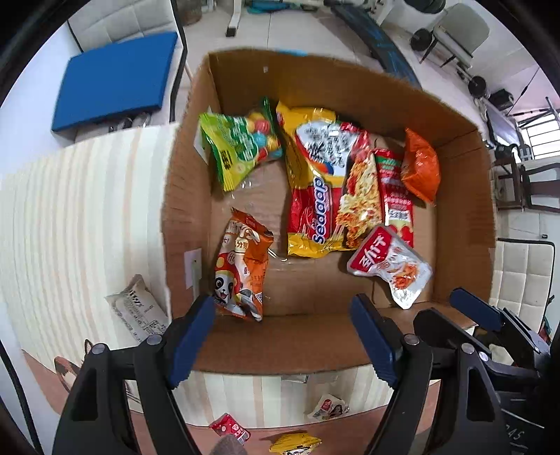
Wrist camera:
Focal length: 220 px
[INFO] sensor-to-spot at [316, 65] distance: 14 cm
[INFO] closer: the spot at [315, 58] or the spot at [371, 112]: The spot at [315, 58]
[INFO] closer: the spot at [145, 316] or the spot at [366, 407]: The spot at [145, 316]
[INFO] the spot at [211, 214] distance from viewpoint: 21 cm
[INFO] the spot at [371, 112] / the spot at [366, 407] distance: 43 cm
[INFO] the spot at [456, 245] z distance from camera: 22 cm
